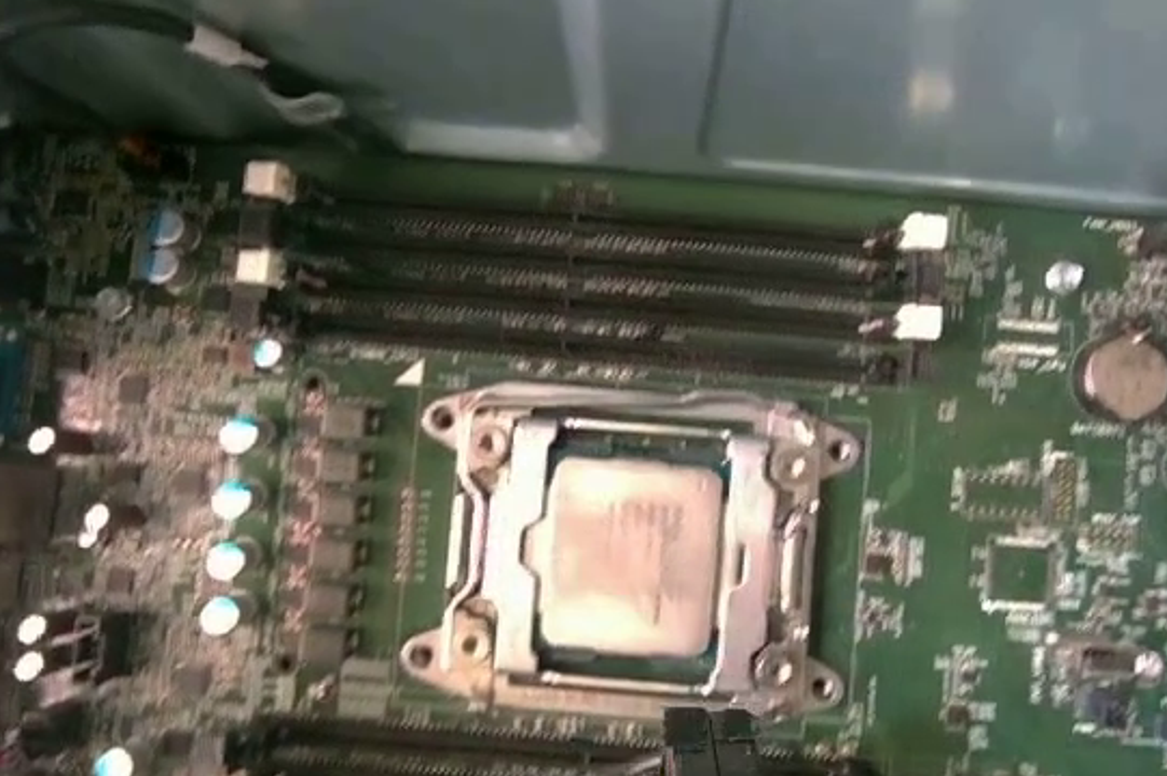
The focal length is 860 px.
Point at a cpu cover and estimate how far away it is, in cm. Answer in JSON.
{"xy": [773, 539], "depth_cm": 19.6}
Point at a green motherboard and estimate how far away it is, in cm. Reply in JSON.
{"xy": [1027, 475], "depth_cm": 20.4}
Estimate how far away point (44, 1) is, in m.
0.148
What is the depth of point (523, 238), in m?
0.204
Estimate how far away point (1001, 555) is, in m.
0.203
